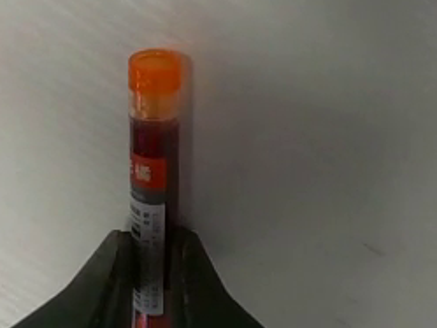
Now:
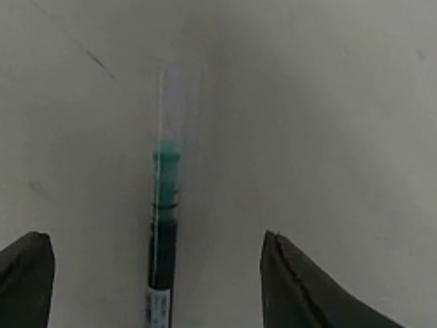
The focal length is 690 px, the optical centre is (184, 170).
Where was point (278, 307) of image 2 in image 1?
on the gripper
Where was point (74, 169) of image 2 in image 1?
out of view
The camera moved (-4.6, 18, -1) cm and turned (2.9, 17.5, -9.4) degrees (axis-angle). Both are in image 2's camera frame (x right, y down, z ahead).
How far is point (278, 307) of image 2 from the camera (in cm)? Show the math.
In image 1: it moves with the camera, so can't triangulate
Depth ≈ 12.7 cm
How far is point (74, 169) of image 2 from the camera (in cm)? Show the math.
In image 1: out of view, so can't triangulate
Depth ≈ 23.6 cm
